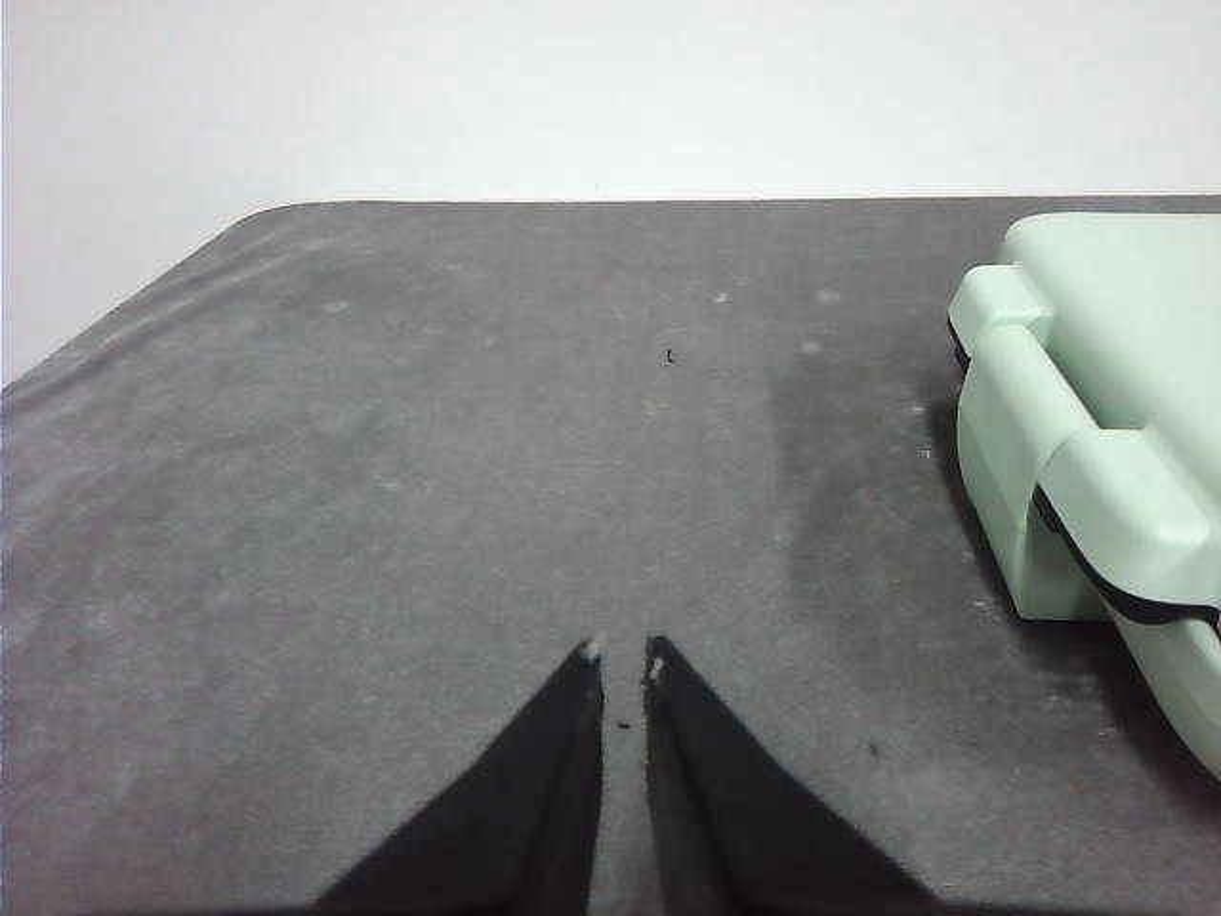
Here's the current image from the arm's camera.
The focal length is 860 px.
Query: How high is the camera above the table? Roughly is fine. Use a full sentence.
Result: The camera is 8 in above the table.
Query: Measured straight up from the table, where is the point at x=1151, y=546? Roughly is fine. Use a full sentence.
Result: The point at x=1151, y=546 is 3 in above the table.
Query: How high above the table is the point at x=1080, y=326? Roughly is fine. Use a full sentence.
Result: Measured up from the table, the point at x=1080, y=326 is at 3 in.
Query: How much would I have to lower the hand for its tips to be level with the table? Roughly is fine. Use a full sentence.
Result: The fingertips are 5 in off the table.
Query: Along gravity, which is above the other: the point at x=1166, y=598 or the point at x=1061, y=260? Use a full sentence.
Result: The one that's higher is the point at x=1061, y=260.
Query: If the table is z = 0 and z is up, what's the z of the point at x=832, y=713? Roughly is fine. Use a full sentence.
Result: Relative to the table, the height of the point at x=832, y=713 is 0 in.
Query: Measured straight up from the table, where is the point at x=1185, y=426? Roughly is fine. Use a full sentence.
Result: Measured up from the table, the point at x=1185, y=426 is at 3 in.
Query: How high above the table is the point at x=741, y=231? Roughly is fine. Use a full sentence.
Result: Relative to the table, the height of the point at x=741, y=231 is 0 in.
